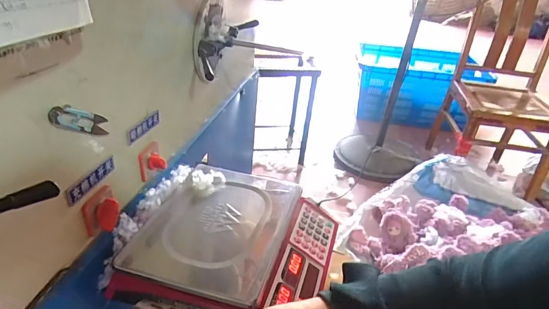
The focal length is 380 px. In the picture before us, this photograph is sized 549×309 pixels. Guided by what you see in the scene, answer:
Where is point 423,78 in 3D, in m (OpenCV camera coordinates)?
(0.832, -0.426, 2.124)

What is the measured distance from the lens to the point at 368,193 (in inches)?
64.97

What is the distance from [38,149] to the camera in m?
0.45

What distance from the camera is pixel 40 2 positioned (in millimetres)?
346

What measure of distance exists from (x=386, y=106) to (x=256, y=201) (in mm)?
1700

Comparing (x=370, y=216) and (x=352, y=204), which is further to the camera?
(x=352, y=204)

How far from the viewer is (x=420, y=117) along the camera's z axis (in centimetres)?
229.9

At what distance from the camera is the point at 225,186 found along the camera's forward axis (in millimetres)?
740

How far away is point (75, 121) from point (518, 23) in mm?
2058

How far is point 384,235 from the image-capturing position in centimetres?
128.6

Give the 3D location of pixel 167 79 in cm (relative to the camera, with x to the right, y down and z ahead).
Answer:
(-22.8, -15.9, 80.9)

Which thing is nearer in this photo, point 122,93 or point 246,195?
point 246,195

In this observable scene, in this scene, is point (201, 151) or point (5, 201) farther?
point (201, 151)

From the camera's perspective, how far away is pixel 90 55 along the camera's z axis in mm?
697

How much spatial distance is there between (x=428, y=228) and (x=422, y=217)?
0.09m

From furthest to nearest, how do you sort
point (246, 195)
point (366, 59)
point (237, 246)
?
point (366, 59), point (246, 195), point (237, 246)

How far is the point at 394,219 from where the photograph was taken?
130.0cm

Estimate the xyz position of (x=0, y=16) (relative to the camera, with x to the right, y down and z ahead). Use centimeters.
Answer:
(-21.8, -11.0, 30.3)

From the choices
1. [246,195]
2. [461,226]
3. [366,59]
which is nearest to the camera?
[246,195]

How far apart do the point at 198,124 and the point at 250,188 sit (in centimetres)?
27.8

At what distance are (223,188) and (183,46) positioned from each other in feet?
0.96

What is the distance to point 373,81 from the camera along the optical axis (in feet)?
7.04

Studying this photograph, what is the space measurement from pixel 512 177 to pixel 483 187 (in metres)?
0.44
